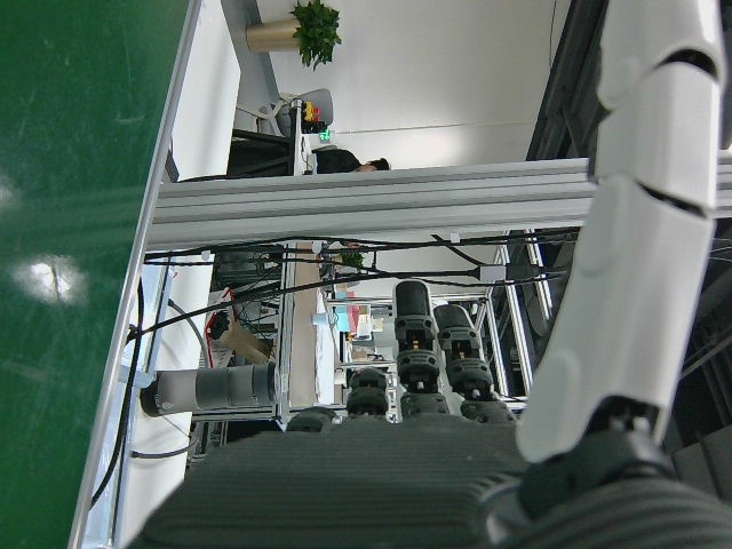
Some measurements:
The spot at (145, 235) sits 13 in from the camera.
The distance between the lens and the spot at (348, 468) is 3 in.
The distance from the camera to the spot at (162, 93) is 14 in.
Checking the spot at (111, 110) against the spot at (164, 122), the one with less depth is the spot at (111, 110).
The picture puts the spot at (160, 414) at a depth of 37 in.
